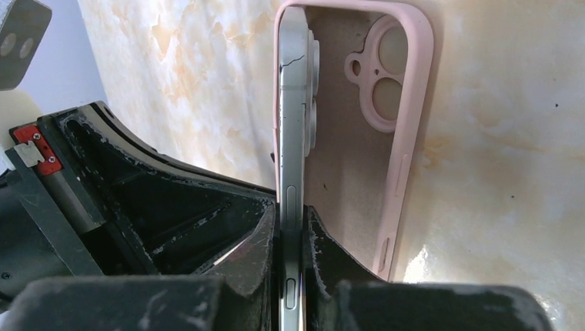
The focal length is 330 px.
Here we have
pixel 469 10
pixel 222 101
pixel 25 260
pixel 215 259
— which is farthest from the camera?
pixel 222 101

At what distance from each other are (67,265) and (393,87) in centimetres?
15.5

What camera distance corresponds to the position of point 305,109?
97 millimetres

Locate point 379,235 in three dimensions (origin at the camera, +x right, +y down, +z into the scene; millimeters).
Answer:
(39, 32, 150)

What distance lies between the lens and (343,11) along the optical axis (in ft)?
0.43

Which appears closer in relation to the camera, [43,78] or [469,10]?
[469,10]

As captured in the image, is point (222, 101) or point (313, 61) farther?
point (222, 101)

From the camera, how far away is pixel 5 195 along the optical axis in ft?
0.49

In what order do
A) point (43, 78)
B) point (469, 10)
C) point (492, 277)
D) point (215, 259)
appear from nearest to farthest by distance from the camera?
1. point (469, 10)
2. point (492, 277)
3. point (215, 259)
4. point (43, 78)

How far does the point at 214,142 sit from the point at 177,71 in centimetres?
7.2

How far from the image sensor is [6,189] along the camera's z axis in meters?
0.15

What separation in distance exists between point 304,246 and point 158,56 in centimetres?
28.1

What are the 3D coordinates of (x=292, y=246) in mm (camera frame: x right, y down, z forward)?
(0, 26, 107)

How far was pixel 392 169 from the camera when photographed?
0.13 metres

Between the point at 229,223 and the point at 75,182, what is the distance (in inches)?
3.09

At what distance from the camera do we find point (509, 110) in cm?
9.5

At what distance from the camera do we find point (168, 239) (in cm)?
17.4

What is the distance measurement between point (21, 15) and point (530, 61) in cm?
18.9

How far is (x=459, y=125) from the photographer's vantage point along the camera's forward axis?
10.9 centimetres

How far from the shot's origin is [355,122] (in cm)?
14.5

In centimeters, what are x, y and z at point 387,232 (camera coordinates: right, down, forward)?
(4.2, 3.0, 14.6)

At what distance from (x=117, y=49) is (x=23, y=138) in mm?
336
